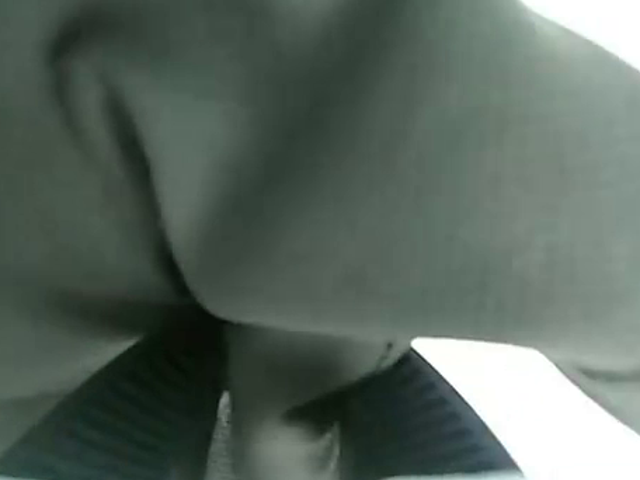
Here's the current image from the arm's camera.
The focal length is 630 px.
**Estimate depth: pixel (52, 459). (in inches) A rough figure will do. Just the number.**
3

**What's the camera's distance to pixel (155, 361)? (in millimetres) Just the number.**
105

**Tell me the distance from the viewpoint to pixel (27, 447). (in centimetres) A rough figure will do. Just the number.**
9

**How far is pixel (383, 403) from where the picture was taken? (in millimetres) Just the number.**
99

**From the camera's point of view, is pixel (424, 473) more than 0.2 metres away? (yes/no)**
no

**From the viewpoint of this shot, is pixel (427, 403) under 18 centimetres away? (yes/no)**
yes

